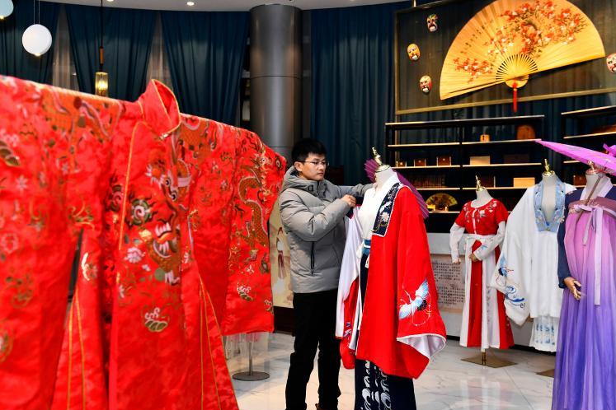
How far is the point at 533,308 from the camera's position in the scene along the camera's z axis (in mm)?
4353

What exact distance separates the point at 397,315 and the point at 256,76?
5.18m

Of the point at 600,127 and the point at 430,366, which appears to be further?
the point at 600,127

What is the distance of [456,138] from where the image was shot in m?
6.86

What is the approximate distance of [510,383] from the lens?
4.17 meters

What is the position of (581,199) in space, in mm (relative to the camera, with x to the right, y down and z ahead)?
(1356, -27, 2993)

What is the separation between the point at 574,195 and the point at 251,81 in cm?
488

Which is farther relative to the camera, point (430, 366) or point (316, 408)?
point (430, 366)

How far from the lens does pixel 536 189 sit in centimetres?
444

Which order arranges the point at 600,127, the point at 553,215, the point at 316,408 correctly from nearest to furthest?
1. the point at 316,408
2. the point at 553,215
3. the point at 600,127

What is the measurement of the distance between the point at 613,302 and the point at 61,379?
2.60m

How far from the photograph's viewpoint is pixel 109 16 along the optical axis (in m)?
7.39

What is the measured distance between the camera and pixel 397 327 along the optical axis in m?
2.53

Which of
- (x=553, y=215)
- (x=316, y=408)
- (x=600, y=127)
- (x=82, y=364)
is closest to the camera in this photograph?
(x=82, y=364)

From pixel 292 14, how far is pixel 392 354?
218 inches

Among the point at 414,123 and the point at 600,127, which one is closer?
the point at 600,127

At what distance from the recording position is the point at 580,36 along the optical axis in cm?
602

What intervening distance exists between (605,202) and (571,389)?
91 cm

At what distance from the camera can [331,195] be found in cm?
312

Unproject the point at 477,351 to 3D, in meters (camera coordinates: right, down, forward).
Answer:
(1.44, 1.25, 5.14)

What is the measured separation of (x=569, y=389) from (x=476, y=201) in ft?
7.87

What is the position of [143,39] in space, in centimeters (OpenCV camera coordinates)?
(-204, -206, 749)

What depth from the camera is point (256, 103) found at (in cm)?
722
